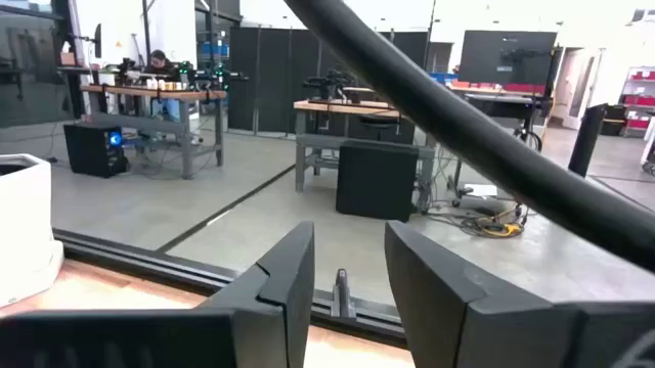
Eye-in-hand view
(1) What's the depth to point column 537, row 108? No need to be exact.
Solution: It's 250 centimetres away.
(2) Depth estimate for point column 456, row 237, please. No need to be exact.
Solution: 236 centimetres or so.
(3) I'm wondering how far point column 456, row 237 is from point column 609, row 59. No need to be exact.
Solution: About 418 centimetres, straight-line.
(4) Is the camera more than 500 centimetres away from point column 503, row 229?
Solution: No
